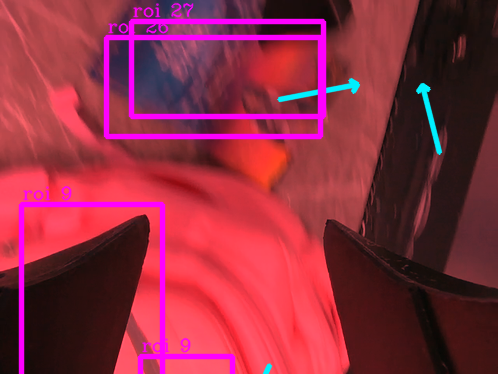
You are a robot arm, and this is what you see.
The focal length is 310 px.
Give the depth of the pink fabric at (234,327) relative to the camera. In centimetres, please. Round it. 20
